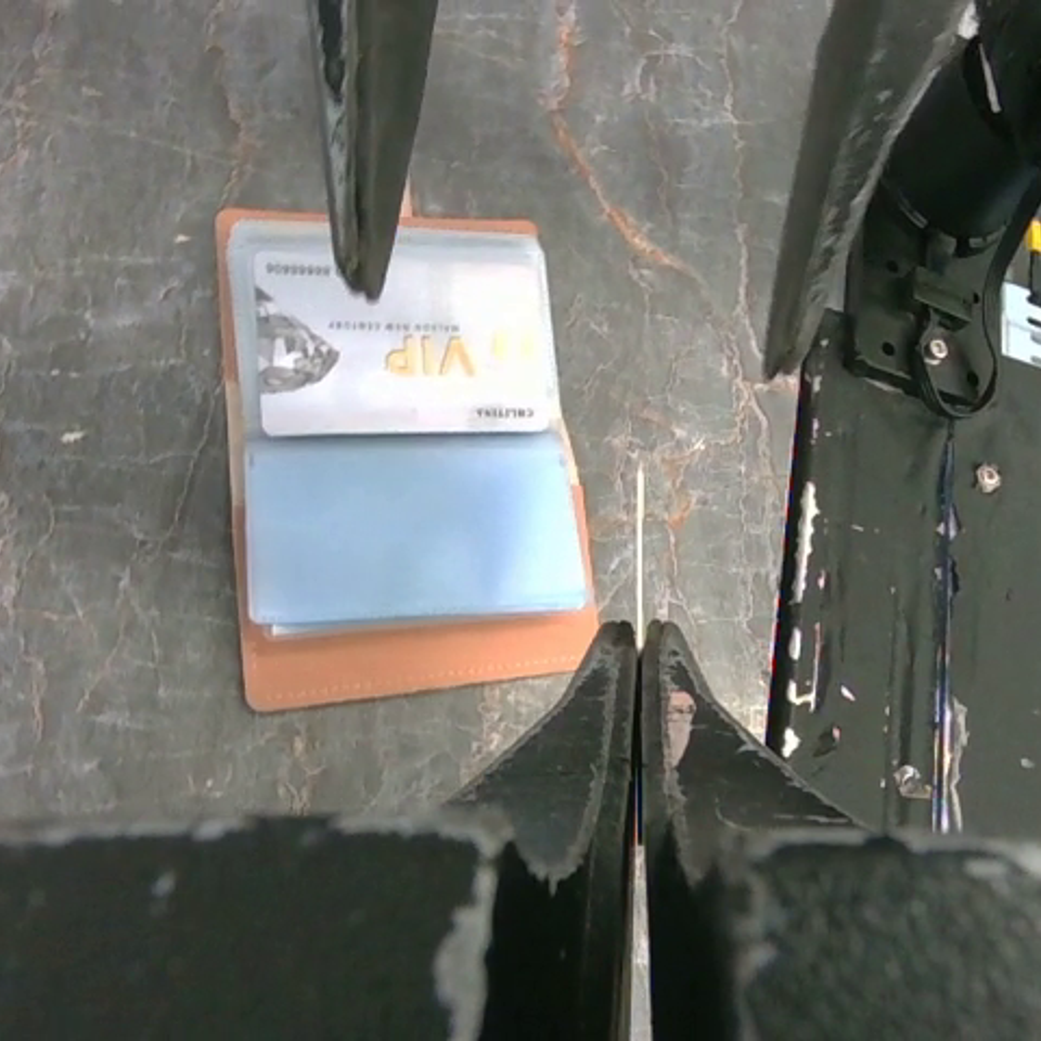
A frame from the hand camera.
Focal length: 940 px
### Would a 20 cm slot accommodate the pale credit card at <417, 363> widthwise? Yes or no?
yes

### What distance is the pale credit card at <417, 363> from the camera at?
0.286 m

